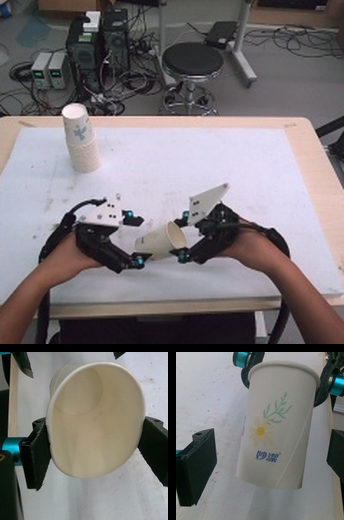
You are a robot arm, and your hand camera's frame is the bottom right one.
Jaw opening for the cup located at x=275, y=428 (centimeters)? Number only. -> 4.7
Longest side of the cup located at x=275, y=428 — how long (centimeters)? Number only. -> 8.2
